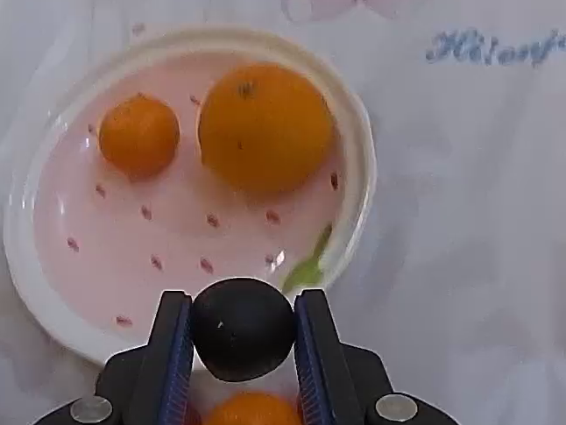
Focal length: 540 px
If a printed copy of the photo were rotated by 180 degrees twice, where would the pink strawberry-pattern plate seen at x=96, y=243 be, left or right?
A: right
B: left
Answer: B
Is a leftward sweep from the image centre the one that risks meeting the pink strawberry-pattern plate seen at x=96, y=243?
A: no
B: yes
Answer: B
